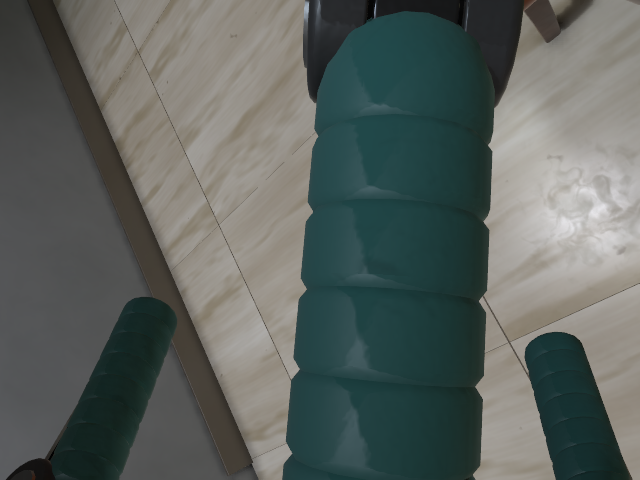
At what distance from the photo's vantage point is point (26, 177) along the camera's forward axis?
5.469 ft

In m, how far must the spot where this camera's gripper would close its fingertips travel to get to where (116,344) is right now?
0.060

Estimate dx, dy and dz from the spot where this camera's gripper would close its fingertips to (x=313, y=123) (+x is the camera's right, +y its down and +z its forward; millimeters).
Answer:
(-24, -267, 1231)

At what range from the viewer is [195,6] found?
1.574 meters

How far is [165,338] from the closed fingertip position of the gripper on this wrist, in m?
0.052

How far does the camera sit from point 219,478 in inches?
62.68

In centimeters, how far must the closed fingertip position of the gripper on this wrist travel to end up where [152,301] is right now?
5.3

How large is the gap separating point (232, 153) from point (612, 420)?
3.459 feet

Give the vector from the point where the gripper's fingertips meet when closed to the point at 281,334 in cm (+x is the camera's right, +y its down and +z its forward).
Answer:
(-10.8, 24.3, 139.4)

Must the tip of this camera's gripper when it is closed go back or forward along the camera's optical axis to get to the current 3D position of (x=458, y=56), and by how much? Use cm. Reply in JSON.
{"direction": "back", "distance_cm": 8.9}

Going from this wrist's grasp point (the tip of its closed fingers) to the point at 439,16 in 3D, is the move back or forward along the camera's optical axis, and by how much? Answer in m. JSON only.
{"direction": "back", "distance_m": 0.087}

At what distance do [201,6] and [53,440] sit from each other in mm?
1136

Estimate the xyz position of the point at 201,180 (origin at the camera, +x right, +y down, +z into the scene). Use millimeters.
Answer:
(-330, -166, 1654)

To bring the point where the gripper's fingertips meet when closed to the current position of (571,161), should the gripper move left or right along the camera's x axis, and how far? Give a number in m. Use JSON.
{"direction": "right", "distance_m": 0.416}

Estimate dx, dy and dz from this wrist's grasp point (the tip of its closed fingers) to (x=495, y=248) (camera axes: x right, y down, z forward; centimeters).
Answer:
(32.0, 1.6, 98.2)

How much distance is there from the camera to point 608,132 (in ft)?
3.148

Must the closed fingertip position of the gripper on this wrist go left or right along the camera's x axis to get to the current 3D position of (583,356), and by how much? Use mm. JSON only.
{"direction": "right", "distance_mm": 52}

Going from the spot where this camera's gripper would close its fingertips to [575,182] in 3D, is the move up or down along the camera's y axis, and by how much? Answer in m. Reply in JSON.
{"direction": "up", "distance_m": 0.097}

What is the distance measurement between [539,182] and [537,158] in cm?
4.2

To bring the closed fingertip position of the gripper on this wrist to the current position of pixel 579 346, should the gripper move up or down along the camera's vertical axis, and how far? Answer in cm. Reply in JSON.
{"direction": "down", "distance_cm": 2.5}
